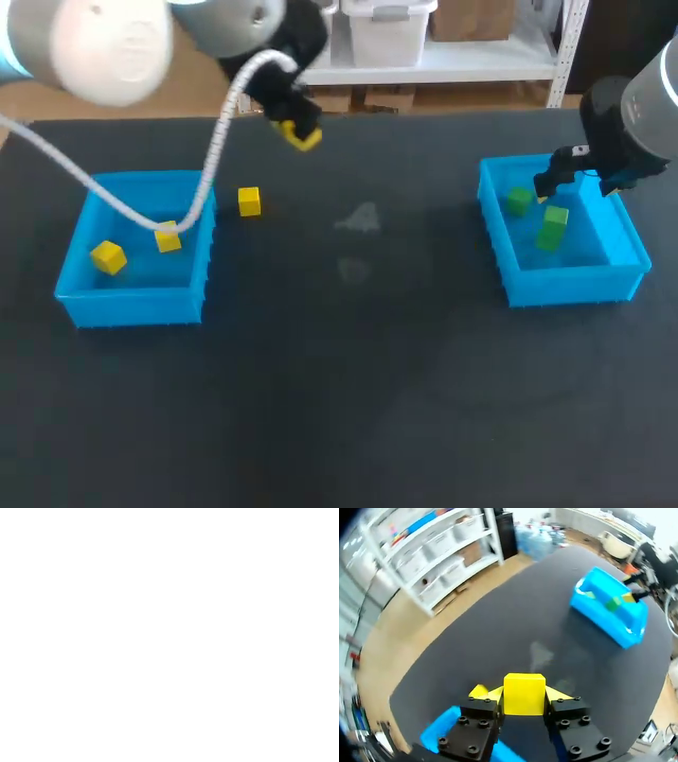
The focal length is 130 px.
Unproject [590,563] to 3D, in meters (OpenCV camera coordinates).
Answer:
(0.352, -0.326, 0.424)

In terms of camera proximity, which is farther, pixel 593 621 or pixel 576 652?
pixel 593 621

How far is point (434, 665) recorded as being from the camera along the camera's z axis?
33.3cm

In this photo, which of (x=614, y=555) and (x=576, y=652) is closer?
(x=576, y=652)

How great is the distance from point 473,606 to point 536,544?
1.417 metres

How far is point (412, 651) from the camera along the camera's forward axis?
1.263 meters

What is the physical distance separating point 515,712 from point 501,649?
230mm

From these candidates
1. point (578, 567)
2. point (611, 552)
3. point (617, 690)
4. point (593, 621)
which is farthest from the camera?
point (611, 552)

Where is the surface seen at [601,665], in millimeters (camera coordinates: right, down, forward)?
(236, 79, 262)

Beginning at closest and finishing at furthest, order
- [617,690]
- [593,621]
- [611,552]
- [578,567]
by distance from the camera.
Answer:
[617,690] < [593,621] < [578,567] < [611,552]

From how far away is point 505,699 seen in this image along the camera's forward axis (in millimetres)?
99

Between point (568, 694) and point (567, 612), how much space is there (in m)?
0.225

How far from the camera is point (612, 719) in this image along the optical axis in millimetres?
194

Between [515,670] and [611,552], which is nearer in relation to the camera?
[515,670]

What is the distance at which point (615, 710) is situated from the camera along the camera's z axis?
0.668 feet

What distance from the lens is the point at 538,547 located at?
1.305 metres

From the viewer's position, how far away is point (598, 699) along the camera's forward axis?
22.9cm

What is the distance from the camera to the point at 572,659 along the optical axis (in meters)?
0.284

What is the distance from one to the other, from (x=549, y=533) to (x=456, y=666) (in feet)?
5.754

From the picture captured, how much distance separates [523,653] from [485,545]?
1732 mm

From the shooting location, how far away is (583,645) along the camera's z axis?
0.961 ft

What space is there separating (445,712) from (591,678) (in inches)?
13.57

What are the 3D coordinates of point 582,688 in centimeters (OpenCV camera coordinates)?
(17.2, 12.7, 25.1)
